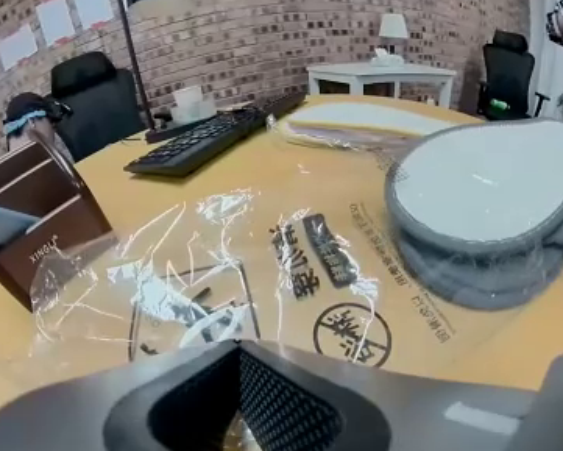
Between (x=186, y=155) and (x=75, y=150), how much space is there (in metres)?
1.09

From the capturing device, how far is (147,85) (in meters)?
1.21

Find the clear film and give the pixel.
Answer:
(189, 280)

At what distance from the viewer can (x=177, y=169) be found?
0.25 metres

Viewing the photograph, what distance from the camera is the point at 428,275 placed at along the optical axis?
0.13 m

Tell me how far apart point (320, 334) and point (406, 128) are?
0.25 m

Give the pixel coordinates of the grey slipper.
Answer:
(501,200)

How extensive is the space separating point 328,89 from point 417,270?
1718mm

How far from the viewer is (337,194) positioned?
0.21m

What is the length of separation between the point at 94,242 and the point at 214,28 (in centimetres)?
162.3

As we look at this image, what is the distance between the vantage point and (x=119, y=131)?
993 mm

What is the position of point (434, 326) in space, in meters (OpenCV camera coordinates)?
(0.082, 0.052, 0.112)

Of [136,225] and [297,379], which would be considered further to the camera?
[136,225]

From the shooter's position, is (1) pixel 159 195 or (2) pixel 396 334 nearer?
(2) pixel 396 334

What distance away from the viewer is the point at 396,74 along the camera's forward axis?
1128mm

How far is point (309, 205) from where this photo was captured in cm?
20.4

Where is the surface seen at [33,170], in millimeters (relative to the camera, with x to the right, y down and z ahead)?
(-211, -50, 131)

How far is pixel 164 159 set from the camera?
0.26 metres

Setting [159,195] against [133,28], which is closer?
[159,195]
